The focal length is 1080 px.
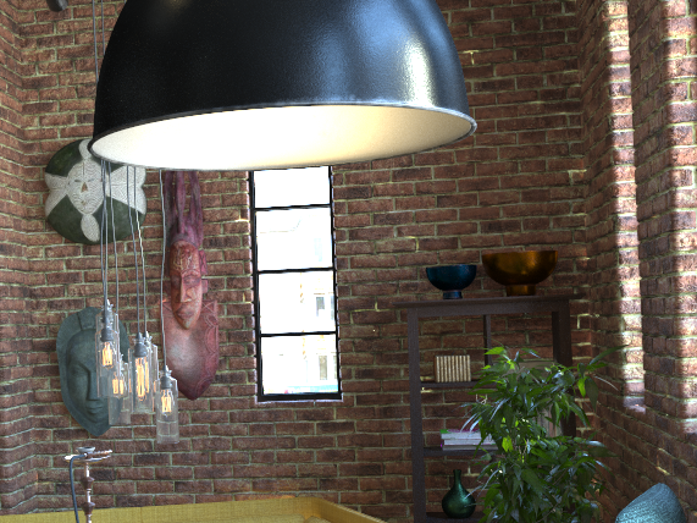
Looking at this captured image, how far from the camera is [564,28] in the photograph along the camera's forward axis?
5.16 meters

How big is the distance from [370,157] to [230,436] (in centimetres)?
364

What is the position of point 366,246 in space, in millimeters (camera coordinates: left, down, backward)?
(-81, -71, -5151)

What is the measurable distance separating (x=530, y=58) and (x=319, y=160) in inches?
142

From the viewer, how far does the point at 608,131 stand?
447cm

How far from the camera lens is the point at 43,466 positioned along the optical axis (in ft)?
17.0

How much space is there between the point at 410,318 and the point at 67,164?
5.94 ft

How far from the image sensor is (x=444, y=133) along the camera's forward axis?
1.59 m

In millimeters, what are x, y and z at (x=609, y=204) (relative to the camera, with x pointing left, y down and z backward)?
(-1034, -223, -4494)

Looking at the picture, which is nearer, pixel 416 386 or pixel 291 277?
pixel 416 386

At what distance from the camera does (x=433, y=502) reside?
509 cm

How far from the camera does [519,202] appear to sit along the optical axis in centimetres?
513

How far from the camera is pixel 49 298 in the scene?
17.2 feet

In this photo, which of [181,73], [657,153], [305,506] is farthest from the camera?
[305,506]

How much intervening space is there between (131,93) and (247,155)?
445mm

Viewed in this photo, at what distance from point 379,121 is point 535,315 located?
3533 millimetres

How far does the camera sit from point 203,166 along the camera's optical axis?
171 cm

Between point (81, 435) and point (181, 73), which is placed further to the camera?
point (81, 435)

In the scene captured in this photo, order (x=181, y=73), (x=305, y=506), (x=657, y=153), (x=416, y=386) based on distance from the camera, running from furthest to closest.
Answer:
1. (x=305, y=506)
2. (x=416, y=386)
3. (x=657, y=153)
4. (x=181, y=73)

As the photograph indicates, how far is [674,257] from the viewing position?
3497 millimetres

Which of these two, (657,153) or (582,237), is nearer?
(657,153)

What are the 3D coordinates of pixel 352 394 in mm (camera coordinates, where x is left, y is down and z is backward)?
(-16, 631, -5137)

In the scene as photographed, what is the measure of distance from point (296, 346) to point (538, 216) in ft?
4.24
